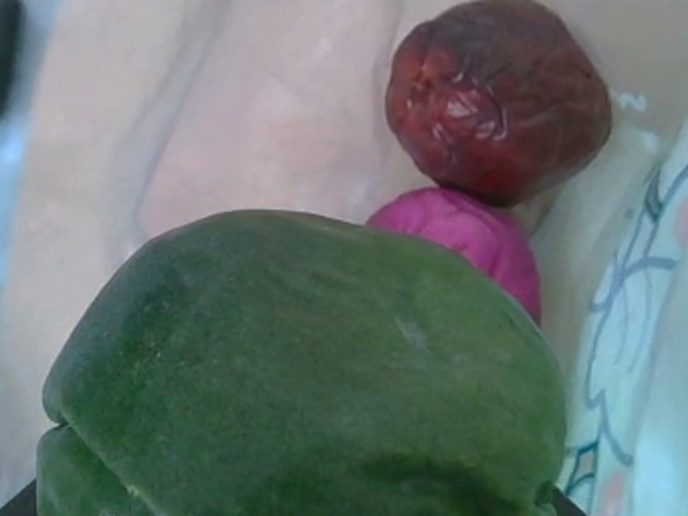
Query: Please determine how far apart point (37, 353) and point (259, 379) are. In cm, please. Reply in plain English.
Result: Point (37, 353) and point (259, 379) are 37.8 centimetres apart.
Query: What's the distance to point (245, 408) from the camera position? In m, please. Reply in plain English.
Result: In camera coordinates, point (245, 408) has a depth of 0.076 metres.
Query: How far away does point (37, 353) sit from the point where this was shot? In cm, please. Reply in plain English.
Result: Seen from the camera, point (37, 353) lies at a depth of 41.8 centimetres.
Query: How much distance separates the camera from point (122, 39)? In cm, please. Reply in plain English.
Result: From the viewpoint of this photo, point (122, 39) is 44.1 centimetres away.
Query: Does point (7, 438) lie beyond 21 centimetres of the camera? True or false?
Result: True.
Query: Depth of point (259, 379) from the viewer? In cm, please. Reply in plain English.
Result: Along the camera's viewing axis, point (259, 379) is 7.7 centimetres out.
